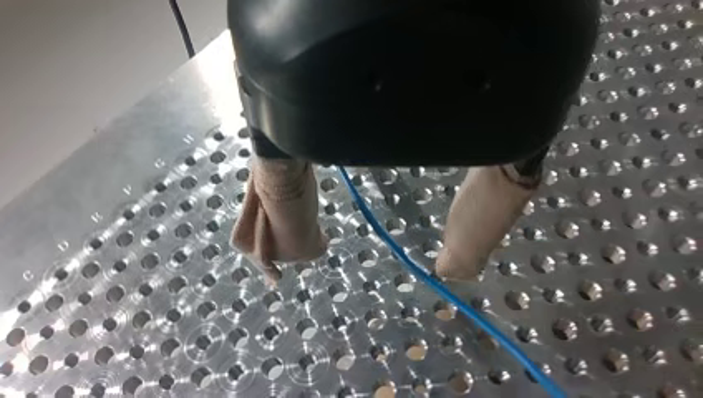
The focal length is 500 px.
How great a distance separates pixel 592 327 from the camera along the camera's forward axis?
193 millimetres

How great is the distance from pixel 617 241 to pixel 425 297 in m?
0.083

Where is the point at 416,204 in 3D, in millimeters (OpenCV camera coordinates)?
(27, -5, 231)

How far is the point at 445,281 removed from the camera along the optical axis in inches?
8.24

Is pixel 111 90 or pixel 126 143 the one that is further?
pixel 111 90

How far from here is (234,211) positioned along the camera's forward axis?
0.242 meters

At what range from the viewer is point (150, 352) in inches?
8.23

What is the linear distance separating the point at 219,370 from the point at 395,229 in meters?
0.094

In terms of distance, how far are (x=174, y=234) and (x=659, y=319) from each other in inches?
8.19

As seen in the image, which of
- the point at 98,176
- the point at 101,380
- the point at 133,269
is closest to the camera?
the point at 101,380

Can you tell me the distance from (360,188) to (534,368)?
108mm

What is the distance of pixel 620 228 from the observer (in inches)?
8.37

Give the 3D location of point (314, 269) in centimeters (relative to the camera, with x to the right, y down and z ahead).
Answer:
(-1.9, 2.4, 22.0)

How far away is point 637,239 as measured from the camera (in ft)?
0.685

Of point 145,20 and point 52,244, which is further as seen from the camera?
point 145,20

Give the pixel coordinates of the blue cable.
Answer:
(461, 305)

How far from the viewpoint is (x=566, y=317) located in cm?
19.6

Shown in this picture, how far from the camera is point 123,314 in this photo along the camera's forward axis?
0.219 meters
